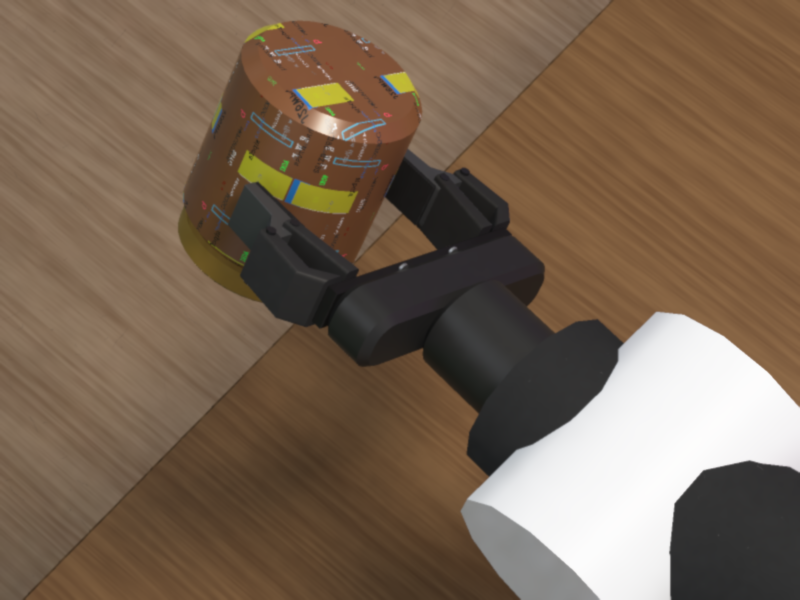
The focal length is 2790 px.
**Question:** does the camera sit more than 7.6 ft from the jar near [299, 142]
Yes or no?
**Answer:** No.

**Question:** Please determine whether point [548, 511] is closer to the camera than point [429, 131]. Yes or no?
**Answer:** Yes.

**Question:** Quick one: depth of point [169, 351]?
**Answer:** 7.6 ft.

